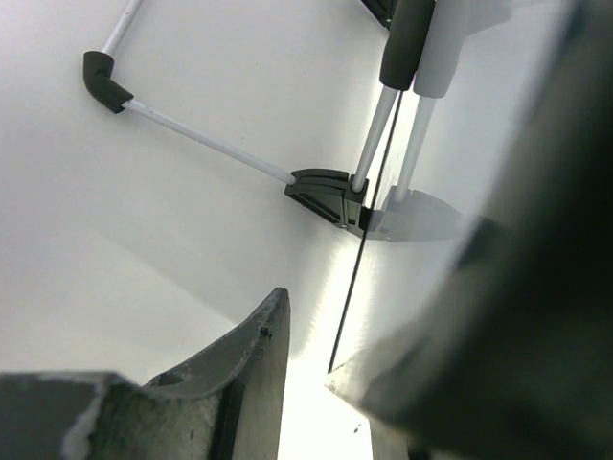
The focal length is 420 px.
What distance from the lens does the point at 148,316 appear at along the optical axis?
17.4cm

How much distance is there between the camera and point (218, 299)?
0.191 metres

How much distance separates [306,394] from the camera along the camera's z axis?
0.208m

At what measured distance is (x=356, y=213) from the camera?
0.207 m

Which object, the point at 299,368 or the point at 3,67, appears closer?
the point at 3,67

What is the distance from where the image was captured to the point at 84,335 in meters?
0.160

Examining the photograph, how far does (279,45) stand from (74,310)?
168 mm

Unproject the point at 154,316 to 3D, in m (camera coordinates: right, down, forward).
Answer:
(-0.063, 0.036, 0.175)

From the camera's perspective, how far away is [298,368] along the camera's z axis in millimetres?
208

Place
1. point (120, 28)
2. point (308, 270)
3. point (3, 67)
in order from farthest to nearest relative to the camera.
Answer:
point (308, 270)
point (120, 28)
point (3, 67)

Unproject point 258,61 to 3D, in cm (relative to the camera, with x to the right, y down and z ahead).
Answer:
(-2.6, -9.0, 22.2)

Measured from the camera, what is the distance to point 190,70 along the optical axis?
200 mm

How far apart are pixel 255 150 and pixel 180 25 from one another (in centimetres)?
6.8

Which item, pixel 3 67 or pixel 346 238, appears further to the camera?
pixel 346 238

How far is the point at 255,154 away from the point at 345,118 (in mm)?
69

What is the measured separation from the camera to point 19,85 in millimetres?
161

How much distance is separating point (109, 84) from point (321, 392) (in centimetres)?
17.3

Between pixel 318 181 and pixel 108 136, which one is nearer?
pixel 108 136

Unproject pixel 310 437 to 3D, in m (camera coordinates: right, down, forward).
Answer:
(0.002, 0.104, 0.206)

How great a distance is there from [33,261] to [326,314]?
0.133m

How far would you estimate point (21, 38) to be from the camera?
0.164 meters

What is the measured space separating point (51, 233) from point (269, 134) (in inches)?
4.32

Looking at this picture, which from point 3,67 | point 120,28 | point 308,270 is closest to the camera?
point 3,67
